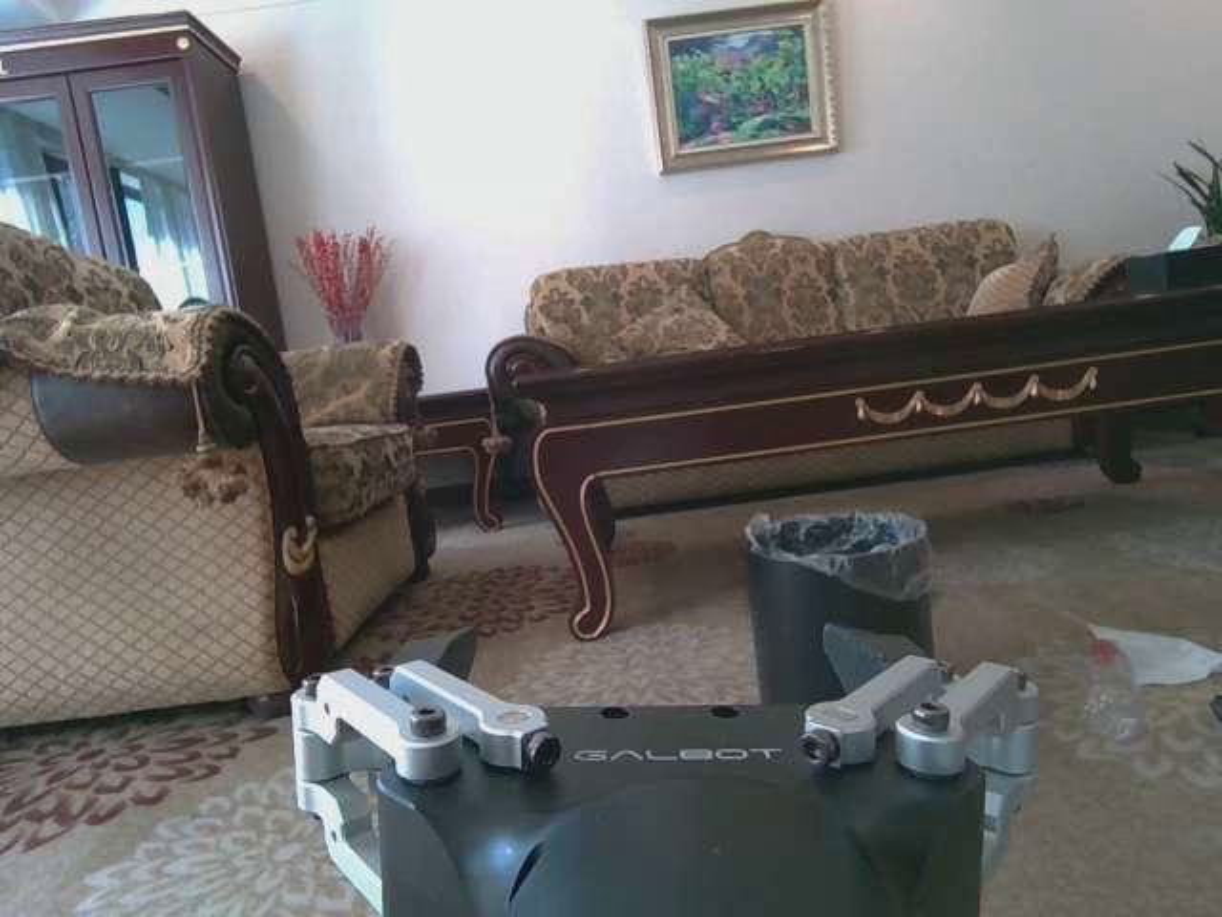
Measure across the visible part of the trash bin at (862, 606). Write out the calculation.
Real span: about 19.8 cm
Edges: (751, 609), (928, 605)
Span in pixels = sqrt((928 - 751)^2 + (609 - 605)^2) = 177 px
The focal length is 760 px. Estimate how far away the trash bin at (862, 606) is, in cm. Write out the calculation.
Depth = focal length * real span / span in pixels = 760 * 19.8 / 177 = 85.0 cm
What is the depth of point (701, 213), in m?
3.38
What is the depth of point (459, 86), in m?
3.29
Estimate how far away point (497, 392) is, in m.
2.55
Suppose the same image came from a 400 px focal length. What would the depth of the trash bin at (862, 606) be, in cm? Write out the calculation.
Depth = focal length * real span / span in pixels = 400 * 19.8 / 177 = 44.7 cm
